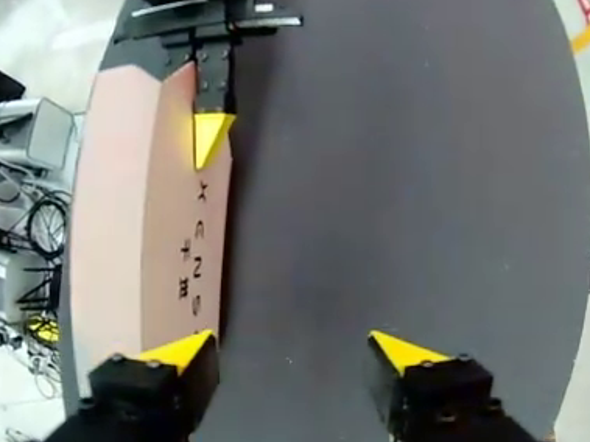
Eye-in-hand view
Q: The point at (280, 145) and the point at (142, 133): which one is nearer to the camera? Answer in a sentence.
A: The point at (142, 133) is nearer the lens.
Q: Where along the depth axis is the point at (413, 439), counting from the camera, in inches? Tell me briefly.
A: 2.5 inches, roughly.
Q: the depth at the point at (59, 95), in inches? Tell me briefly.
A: 43.1 inches from the camera.
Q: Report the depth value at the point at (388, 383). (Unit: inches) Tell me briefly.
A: Roughly 3.5 inches.
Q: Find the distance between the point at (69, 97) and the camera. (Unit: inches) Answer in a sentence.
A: The point at (69, 97) sits about 43.0 inches away.
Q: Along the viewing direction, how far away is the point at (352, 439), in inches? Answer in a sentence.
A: The depth is 12.0 inches.
